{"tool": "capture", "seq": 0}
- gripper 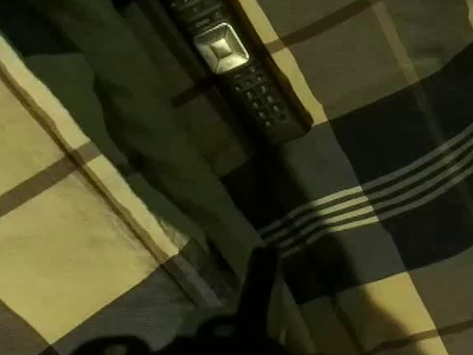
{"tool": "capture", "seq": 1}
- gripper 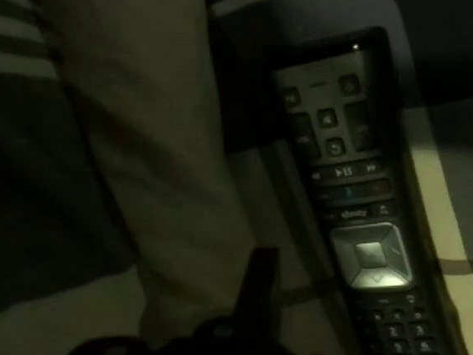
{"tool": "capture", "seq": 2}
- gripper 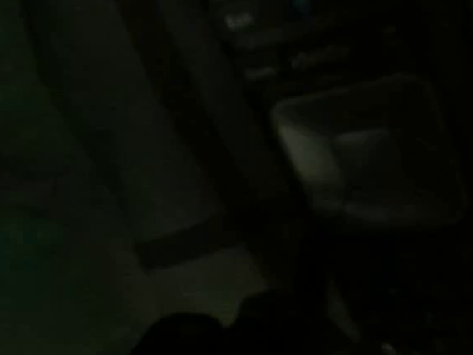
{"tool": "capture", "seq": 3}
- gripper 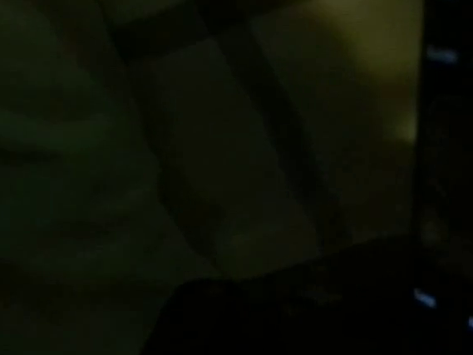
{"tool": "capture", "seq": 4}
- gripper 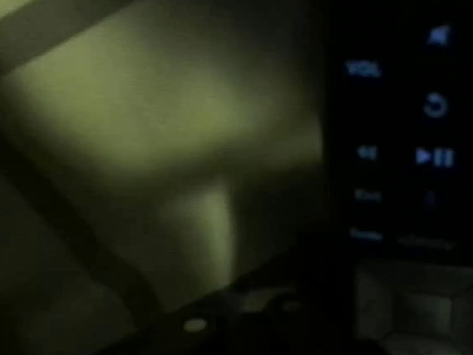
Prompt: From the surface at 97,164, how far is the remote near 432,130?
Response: 0.078 meters.

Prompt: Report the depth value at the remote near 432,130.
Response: 0.110 meters.

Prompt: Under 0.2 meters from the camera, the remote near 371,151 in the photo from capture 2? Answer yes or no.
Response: Yes.

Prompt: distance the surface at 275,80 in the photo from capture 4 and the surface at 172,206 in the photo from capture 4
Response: 0.042 meters.

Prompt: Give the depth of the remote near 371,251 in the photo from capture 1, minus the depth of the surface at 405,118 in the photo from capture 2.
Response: 0.165 meters.

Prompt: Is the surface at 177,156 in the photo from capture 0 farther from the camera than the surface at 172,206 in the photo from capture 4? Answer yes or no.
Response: Yes.

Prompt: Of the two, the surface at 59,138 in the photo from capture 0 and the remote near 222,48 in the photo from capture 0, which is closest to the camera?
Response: The surface at 59,138 in the photo from capture 0.

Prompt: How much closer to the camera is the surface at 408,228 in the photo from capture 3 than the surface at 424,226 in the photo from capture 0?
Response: 0.365 meters.

